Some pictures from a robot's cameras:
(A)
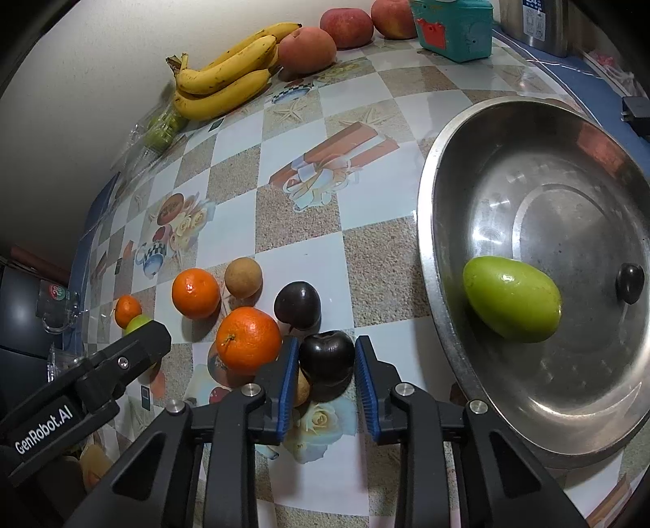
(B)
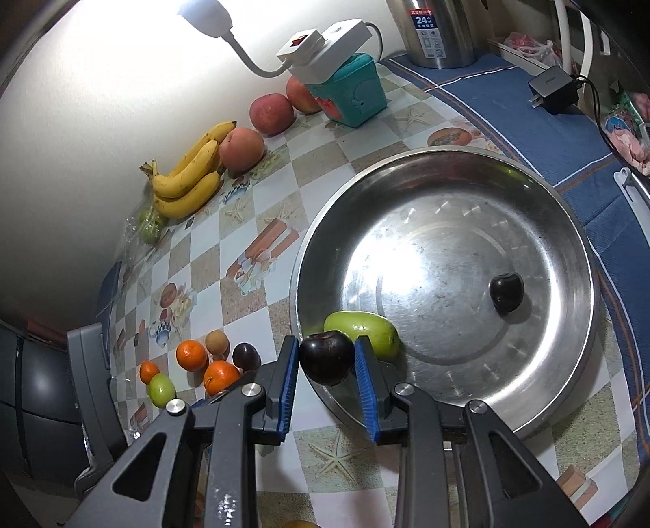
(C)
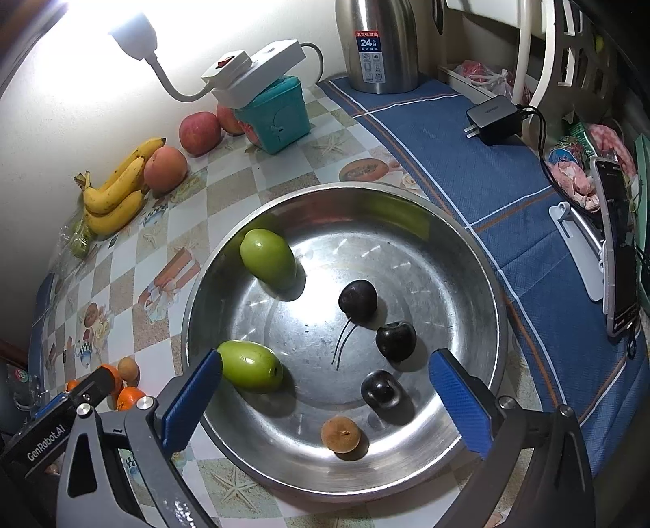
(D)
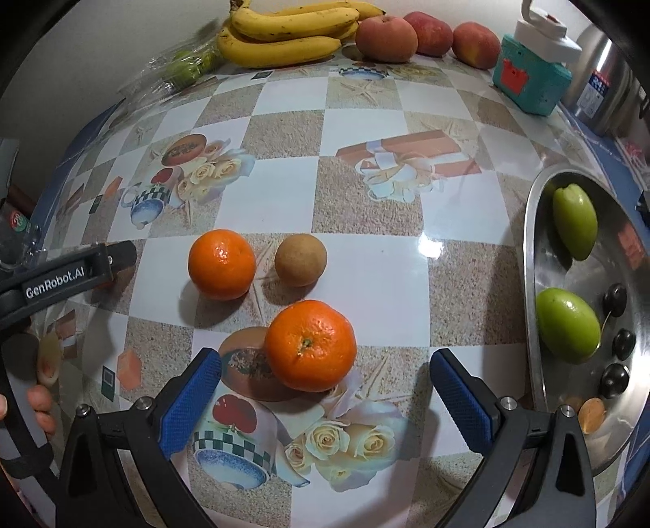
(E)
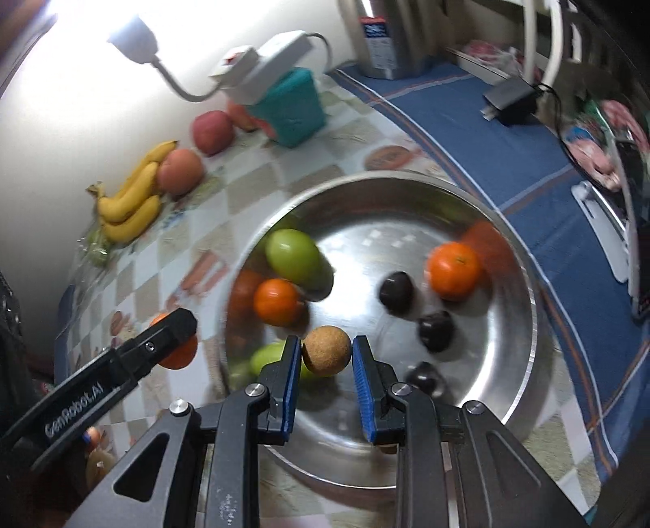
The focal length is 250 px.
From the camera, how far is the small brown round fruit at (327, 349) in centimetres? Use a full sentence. The small brown round fruit at (327, 349) is at a depth of 11.7 centimeters.
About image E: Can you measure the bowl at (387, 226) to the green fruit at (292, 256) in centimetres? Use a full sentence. The bowl at (387, 226) and the green fruit at (292, 256) sit about 8.4 centimeters from each other.
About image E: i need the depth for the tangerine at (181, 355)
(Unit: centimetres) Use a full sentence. From where the picture was taken, the tangerine at (181, 355) is about 13.3 centimeters away.
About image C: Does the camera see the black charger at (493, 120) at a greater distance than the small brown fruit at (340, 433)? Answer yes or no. Yes
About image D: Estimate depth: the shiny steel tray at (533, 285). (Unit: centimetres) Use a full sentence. Seen from the camera, the shiny steel tray at (533, 285) lies at a depth of 8.8 centimeters.
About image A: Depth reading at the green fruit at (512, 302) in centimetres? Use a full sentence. The camera's distance to the green fruit at (512, 302) comes out to 8.3 centimeters.
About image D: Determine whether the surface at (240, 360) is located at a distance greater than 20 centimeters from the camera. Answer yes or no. No
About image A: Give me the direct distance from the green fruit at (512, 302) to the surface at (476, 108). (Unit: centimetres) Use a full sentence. The 3D distance between the green fruit at (512, 302) and the surface at (476, 108) comes to 12.5 centimeters.
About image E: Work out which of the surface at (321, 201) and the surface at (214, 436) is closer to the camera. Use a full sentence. Of the two, the surface at (321, 201) and the surface at (214, 436), the one nearest the camera is the surface at (214, 436).
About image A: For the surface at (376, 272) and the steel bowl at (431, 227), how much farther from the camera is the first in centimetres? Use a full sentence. The extra depth of the surface at (376, 272) over the steel bowl at (431, 227) is 3.7 centimeters.
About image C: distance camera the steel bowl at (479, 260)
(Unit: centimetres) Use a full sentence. The steel bowl at (479, 260) sits 14.6 centimeters from the camera.
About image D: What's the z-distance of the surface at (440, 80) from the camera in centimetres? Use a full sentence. The range from the camera to the surface at (440, 80) is 18.3 centimeters.
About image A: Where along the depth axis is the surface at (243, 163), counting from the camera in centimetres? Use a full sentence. The distance from the camera to the surface at (243, 163) is 21.6 centimeters.
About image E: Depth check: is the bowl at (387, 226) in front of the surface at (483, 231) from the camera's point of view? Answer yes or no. No
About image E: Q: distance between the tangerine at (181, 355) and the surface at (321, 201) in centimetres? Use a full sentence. The tangerine at (181, 355) and the surface at (321, 201) are 16.0 centimeters apart.
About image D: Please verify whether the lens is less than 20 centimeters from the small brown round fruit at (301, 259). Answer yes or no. Yes
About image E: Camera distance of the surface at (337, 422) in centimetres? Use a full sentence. From the look of it, the surface at (337, 422) is 16.2 centimeters from the camera.
